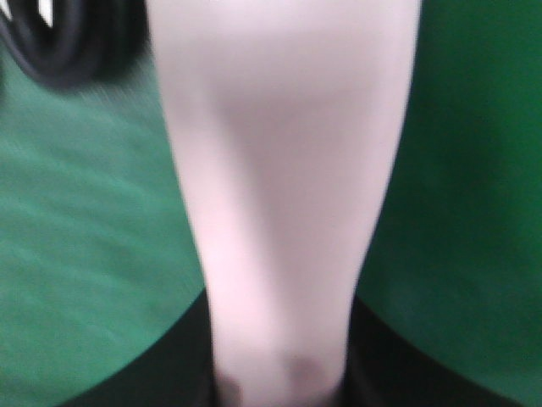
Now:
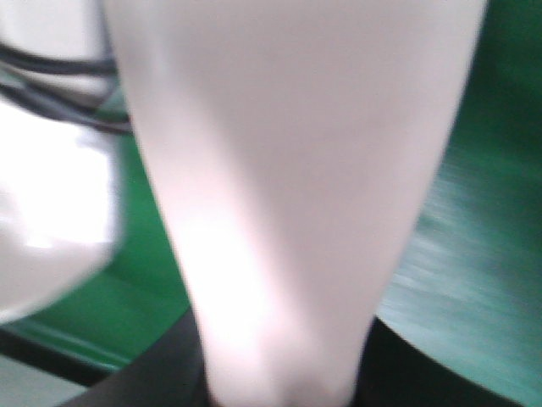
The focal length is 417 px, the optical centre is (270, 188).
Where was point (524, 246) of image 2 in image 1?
[52, 211]
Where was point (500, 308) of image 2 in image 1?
[65, 265]
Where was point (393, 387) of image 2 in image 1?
on the gripper
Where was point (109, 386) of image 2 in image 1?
on the gripper
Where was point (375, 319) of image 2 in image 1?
on the gripper
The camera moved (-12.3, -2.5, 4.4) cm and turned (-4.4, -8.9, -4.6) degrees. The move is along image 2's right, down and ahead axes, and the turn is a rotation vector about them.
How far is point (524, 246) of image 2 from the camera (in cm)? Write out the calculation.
Match in image 1: (52, 211)
Lens distortion: small
With the camera's turn undone = (52, 211) rotated by (4.4, 8.9, 4.6) degrees = (129, 165)
Parallax in x = 129 - 524 = -395 px
Pixels from centre = 129 - 270 = -141 px
Depth = (focal length * move right - pixels from centre * move ahead) / parallax = (417 * (-12.3) - (-141) * 4.4) / (-395) = (-5129.1 - (-620.4)) / (-395) = -4508.7 / (-395) = 11.4 cm
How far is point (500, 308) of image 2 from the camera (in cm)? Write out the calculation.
Match in image 1: (65, 265)
Lens distortion: small
With the camera's turn undone = (65, 265) rotated by (4.4, 8.9, 4.6) degrees = (138, 216)
Parallax in x = 138 - 500 = -362 px
Pixels from centre = 138 - 270 = -132 px
Depth = (focal length * move right - pixels from centre * move ahead) / parallax = (417 * (-12.3) - (-132) * 4.4) / (-362) = (-5129.1 - (-580.8)) / (-362) = -4548.3 / (-362) = 12.6 cm
